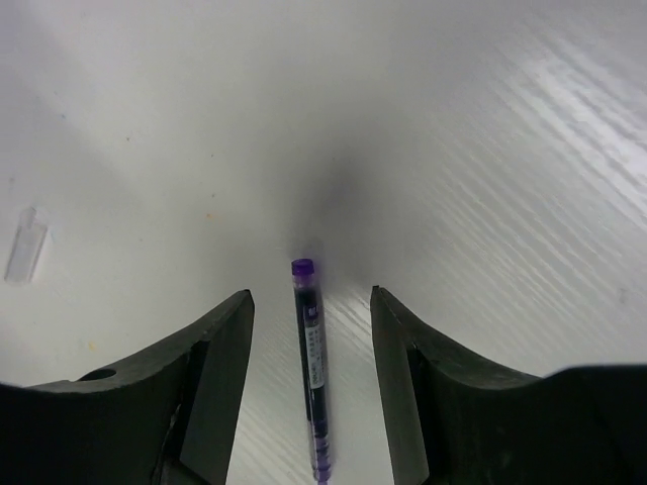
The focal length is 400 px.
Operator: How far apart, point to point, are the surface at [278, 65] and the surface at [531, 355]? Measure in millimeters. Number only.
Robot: 152
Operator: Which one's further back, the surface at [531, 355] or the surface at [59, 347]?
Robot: surface at [59, 347]
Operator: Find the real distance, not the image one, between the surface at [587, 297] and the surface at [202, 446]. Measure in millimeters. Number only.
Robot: 138
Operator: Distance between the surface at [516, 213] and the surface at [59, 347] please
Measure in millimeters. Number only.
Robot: 260
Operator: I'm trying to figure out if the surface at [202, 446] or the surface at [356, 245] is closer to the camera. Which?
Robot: surface at [202, 446]
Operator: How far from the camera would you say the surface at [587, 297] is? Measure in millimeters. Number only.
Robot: 145
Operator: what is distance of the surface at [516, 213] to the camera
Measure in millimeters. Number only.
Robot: 145
